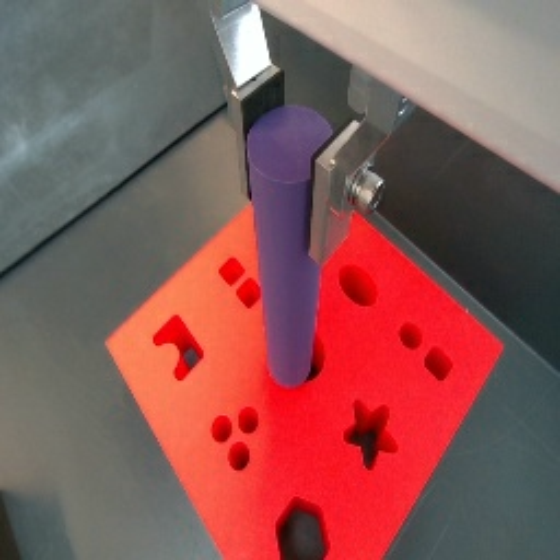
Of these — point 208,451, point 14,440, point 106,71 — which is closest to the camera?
point 208,451

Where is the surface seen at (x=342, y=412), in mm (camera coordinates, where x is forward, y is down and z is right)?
(247, 72, 50)

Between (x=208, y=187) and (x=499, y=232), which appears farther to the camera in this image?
(x=208, y=187)

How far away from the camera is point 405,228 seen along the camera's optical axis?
0.367m

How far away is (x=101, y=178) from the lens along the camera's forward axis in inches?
16.10

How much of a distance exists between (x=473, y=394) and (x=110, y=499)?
28.9 centimetres

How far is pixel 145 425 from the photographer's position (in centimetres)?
29.9

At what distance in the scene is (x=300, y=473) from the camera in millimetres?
231

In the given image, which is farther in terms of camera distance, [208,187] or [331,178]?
[208,187]

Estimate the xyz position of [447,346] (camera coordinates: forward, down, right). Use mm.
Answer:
(264, 39, 135)

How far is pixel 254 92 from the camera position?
125 mm

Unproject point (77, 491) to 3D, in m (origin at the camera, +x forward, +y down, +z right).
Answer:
(0.279, 0.131, -0.162)

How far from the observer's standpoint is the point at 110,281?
0.364m

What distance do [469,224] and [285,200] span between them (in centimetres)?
25.8

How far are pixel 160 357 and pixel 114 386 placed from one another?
76 mm

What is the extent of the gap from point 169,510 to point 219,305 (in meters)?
0.129

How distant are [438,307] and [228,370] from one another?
0.572 feet

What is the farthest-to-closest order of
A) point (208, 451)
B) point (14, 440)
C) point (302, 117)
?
1. point (14, 440)
2. point (208, 451)
3. point (302, 117)

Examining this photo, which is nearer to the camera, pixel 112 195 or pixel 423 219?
pixel 423 219

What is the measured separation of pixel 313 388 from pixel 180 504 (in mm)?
129

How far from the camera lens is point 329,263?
0.302m

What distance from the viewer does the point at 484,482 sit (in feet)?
0.879

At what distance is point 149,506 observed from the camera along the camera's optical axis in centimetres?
27.2
